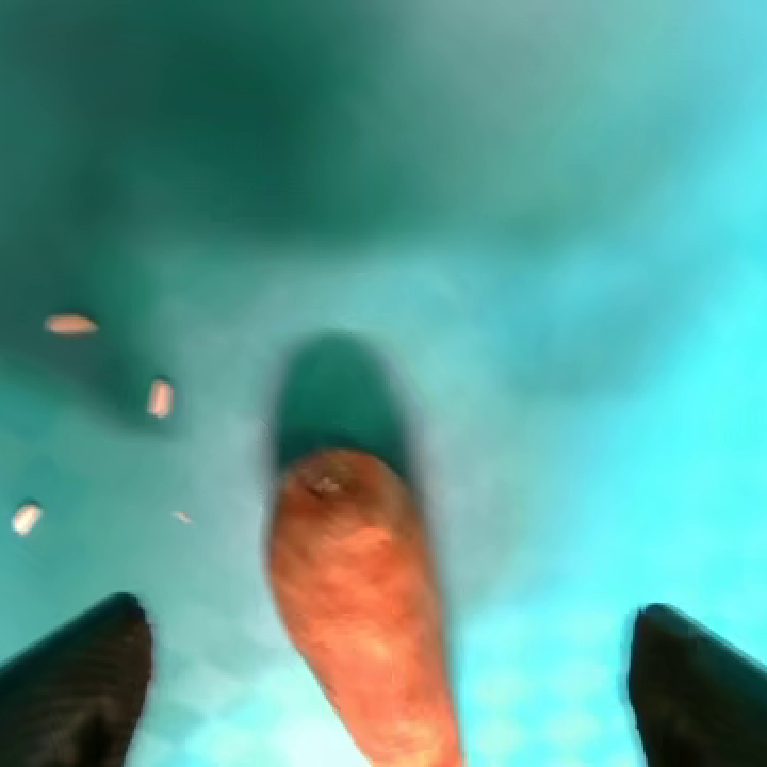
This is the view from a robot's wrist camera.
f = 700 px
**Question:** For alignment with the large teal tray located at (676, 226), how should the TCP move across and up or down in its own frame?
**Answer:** 45 mm right, 47 mm up

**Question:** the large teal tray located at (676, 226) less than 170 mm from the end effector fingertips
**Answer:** Yes

